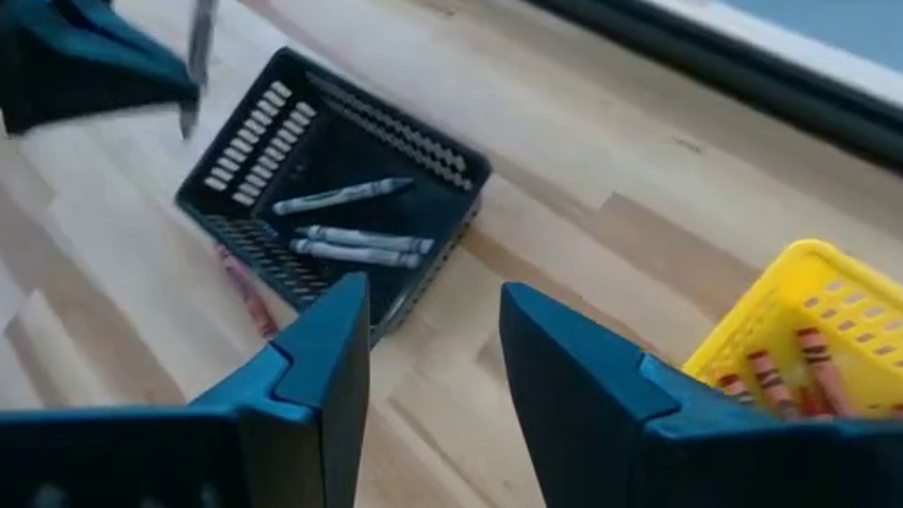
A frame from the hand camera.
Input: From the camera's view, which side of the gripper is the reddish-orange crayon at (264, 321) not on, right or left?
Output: right
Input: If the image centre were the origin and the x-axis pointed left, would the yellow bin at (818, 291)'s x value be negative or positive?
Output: negative
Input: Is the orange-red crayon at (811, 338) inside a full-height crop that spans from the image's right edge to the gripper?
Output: yes
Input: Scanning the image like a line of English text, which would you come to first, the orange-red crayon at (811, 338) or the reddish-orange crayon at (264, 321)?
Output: the reddish-orange crayon
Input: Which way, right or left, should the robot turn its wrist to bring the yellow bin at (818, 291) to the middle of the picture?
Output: right
